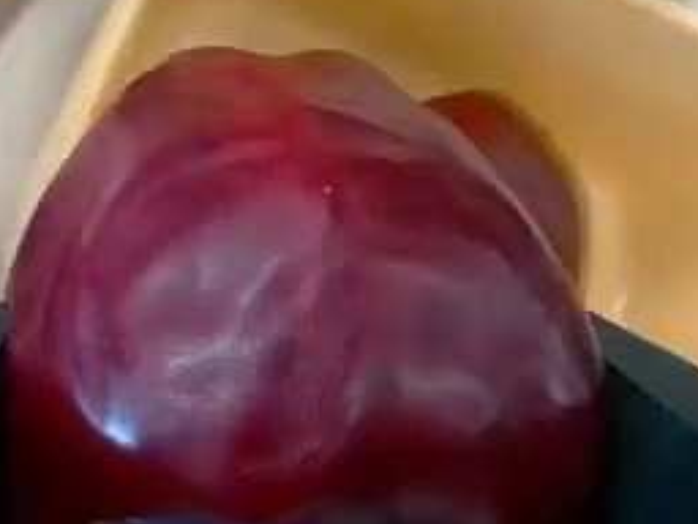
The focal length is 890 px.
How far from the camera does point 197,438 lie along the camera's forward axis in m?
0.075

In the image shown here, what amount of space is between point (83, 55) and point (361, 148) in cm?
18.0

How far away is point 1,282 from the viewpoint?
0.759ft

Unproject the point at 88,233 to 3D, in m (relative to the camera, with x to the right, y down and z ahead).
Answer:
(-0.025, -0.003, 0.083)

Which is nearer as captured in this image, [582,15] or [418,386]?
[418,386]

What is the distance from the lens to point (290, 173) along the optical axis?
0.264 feet

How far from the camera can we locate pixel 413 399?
7.7cm

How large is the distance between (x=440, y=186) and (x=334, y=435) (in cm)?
2.5

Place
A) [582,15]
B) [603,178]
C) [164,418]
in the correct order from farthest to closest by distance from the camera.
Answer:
1. [603,178]
2. [582,15]
3. [164,418]

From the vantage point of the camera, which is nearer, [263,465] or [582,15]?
[263,465]

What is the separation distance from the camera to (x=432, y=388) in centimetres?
7.8

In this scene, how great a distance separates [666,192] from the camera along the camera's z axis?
11.24 inches

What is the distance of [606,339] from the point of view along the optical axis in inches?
3.94

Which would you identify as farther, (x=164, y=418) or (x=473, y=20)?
(x=473, y=20)

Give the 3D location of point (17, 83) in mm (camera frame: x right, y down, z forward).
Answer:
(-92, -50, 233)

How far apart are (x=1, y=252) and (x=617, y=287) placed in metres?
0.197

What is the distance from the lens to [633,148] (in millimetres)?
280

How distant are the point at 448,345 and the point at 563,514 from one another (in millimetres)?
21

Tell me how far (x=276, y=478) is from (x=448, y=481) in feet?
0.049

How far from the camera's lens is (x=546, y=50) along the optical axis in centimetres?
25.0

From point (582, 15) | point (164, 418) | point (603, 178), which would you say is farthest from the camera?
point (603, 178)

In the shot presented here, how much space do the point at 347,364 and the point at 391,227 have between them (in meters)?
0.013

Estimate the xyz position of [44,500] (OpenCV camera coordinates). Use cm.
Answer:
(-2.9, 2.2, 8.1)
